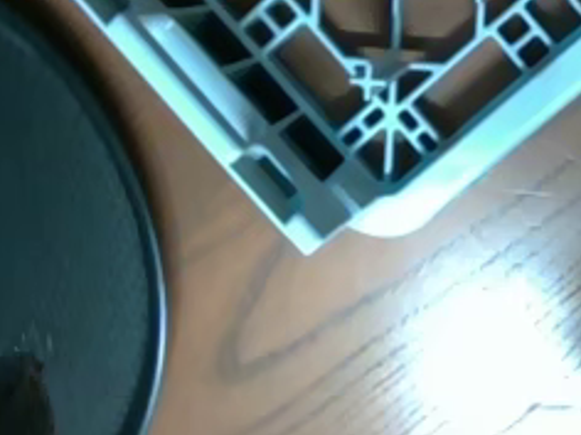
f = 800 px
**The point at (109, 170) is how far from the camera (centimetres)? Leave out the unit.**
41.5

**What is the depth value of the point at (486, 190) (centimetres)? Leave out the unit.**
37.8

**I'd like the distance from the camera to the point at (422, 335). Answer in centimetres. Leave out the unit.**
40.6

